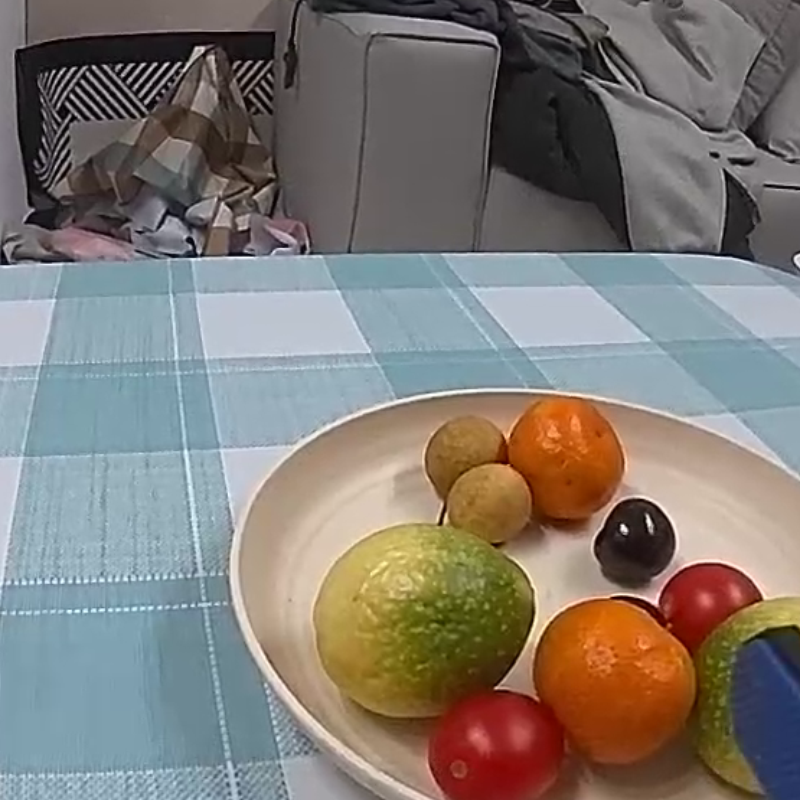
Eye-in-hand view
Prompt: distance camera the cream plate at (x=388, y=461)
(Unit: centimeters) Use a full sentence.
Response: The cream plate at (x=388, y=461) lies at roughly 30.4 centimetres from the camera.

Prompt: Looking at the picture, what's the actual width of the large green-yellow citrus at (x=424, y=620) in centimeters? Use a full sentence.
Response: The large green-yellow citrus at (x=424, y=620) is approximately 5.2 centimetres in width.

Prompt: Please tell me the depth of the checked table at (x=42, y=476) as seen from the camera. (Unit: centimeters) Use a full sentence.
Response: The checked table at (x=42, y=476) is at a depth of 30.0 centimetres.

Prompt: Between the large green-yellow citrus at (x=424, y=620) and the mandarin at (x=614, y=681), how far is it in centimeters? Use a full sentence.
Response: The vector from the mandarin at (x=614, y=681) to the large green-yellow citrus at (x=424, y=620) has a length of 4.4 centimetres.

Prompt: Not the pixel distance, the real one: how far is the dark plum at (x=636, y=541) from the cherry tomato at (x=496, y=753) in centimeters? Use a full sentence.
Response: The actual distance between the dark plum at (x=636, y=541) and the cherry tomato at (x=496, y=753) is close to 10.2 centimetres.

